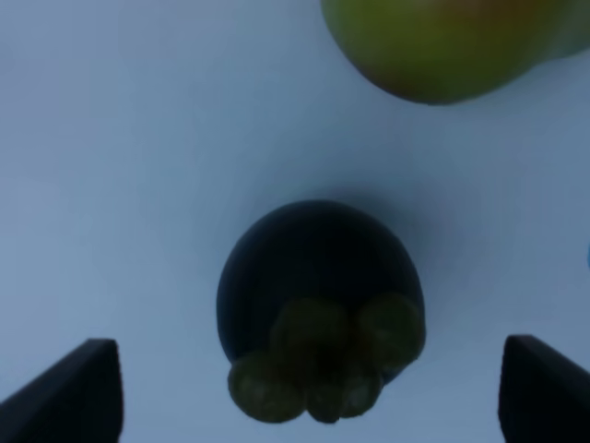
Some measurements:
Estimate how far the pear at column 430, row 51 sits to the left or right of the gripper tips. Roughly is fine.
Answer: right: 3 centimeters
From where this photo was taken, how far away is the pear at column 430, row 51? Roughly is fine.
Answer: 13 centimeters
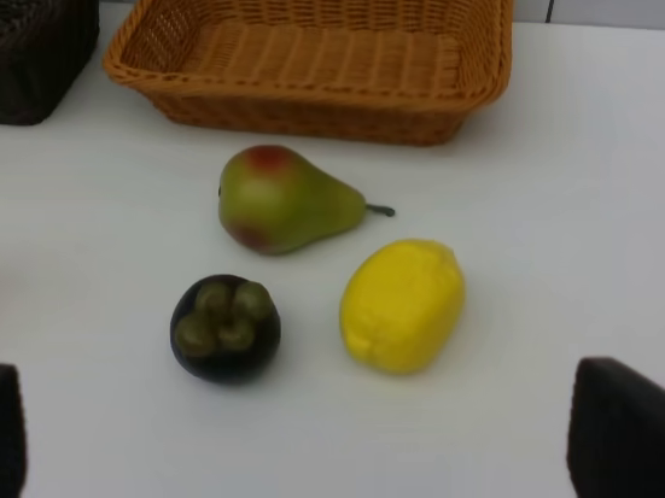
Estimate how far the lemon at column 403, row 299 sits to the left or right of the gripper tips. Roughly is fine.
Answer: right: 7 centimeters
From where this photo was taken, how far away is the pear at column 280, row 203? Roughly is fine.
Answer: 45 centimeters
